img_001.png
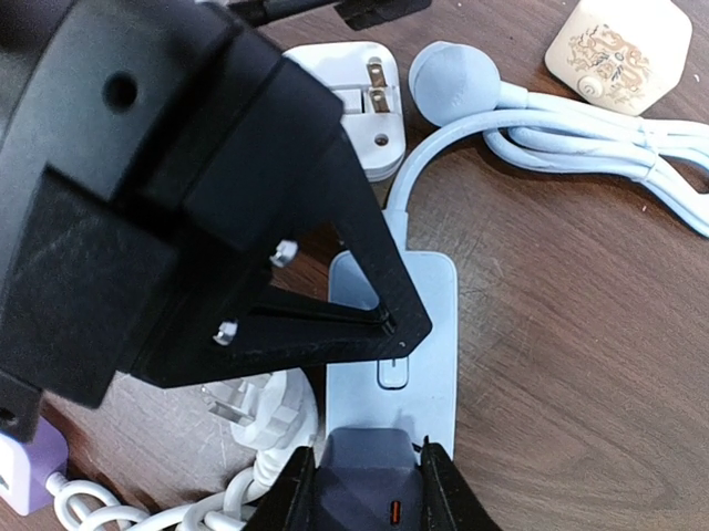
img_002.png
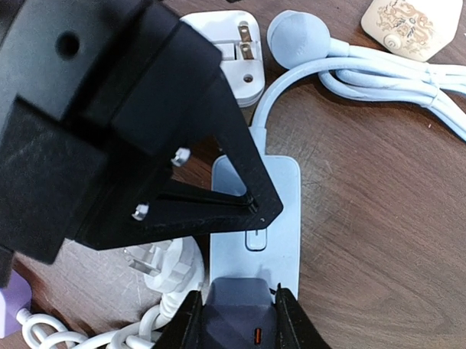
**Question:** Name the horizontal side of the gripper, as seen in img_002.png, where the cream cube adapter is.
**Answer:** right

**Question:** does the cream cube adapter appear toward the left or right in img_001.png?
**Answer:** right

